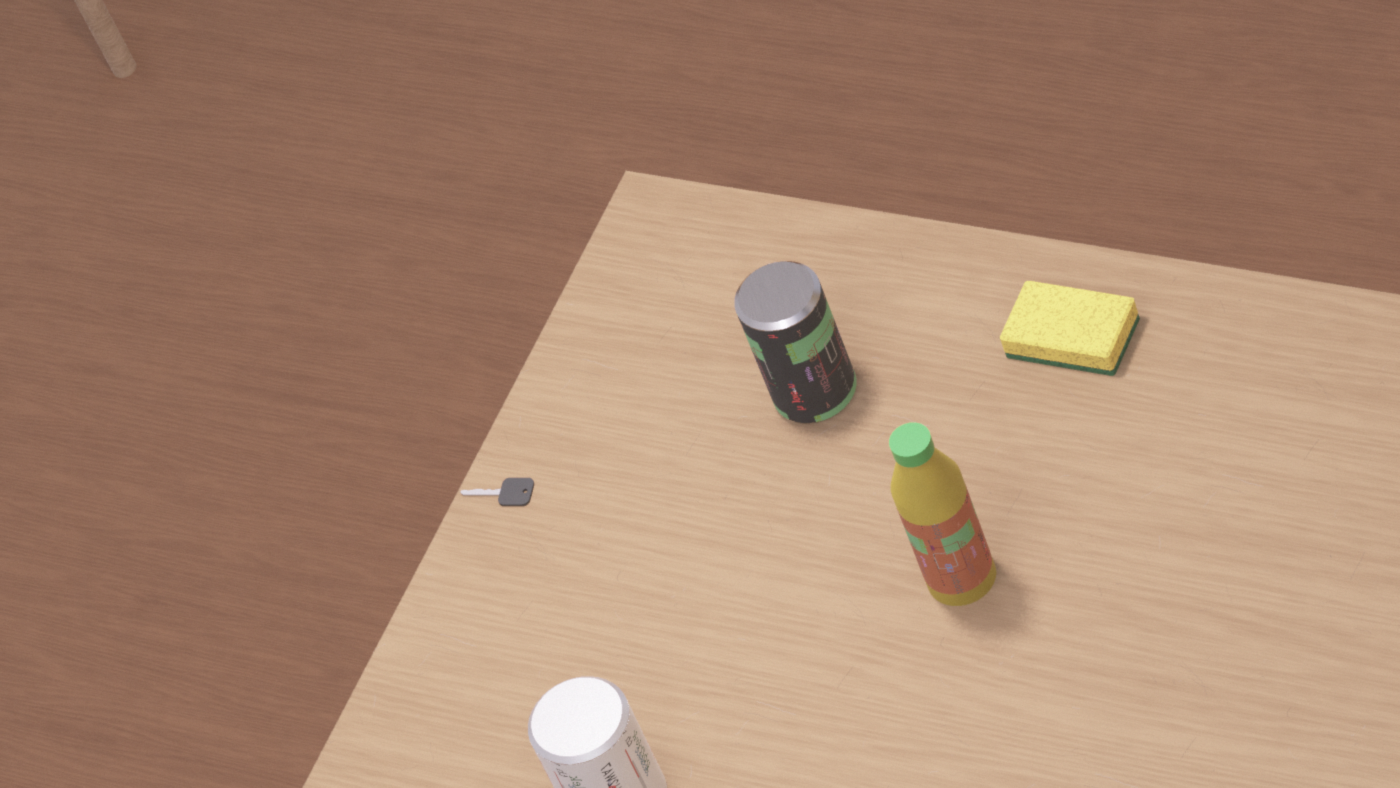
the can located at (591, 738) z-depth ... 11 ft.
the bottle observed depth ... 11 ft.
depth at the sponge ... 12 ft.
